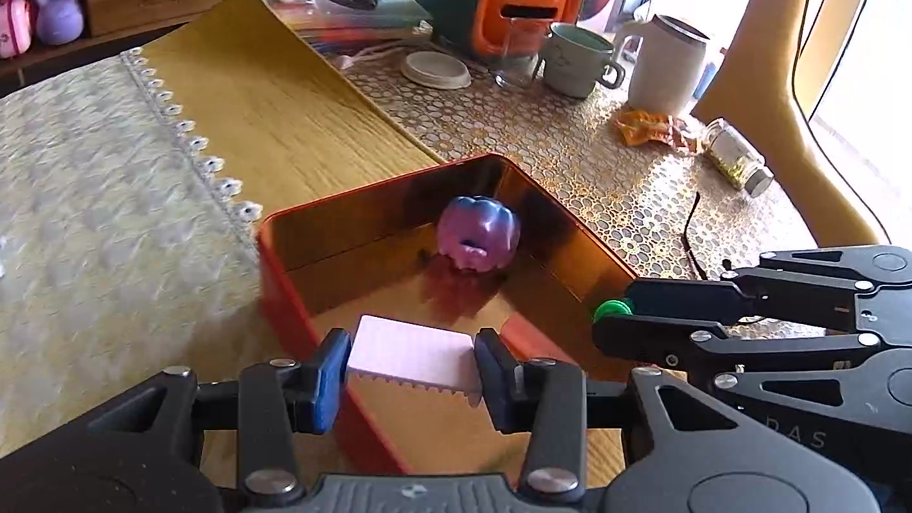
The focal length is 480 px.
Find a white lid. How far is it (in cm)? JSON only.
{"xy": [436, 70], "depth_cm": 54.0}
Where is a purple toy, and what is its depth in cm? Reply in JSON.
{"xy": [479, 233], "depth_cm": 28.8}
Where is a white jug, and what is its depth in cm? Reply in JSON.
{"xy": [672, 53], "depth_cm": 49.3}
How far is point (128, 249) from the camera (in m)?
0.294
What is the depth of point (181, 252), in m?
0.301
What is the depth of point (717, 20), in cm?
208.1
